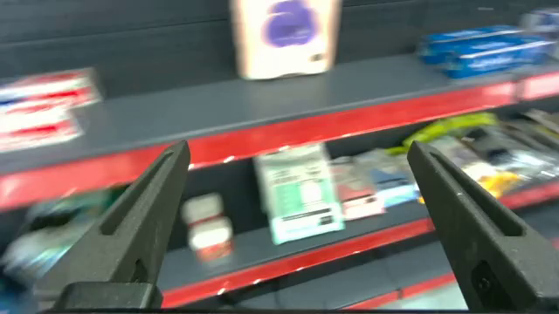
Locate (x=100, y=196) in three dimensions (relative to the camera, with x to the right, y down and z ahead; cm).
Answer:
(-39.6, 7.6, 64.8)

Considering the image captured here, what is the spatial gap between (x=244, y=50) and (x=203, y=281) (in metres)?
0.542

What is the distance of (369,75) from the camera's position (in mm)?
509

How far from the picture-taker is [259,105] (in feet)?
1.505

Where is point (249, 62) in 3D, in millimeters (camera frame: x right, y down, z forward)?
(-49, -175, 501)

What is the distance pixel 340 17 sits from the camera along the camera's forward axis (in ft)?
2.168

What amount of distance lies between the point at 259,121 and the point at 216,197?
415 millimetres

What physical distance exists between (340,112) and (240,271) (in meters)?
0.479

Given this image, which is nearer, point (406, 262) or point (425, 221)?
point (425, 221)

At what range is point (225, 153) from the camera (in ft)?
1.383

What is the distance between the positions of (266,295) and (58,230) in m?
0.698

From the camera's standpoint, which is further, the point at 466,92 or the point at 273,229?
the point at 273,229

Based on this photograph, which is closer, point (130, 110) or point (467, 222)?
point (467, 222)

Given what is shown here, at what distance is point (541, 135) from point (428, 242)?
1.794ft

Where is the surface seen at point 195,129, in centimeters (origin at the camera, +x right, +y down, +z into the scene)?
(-12.0, -4.9, 42.2)

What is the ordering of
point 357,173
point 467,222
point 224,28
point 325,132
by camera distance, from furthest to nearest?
point 357,173 > point 224,28 > point 325,132 > point 467,222

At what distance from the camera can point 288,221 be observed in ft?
2.456

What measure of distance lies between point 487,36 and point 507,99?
127 mm

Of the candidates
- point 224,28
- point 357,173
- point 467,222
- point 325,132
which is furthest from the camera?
point 357,173

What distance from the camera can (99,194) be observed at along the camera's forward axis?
65.2cm

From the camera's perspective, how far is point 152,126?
0.440 m

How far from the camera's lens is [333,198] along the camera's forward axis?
2.560 ft

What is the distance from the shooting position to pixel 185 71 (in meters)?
0.581
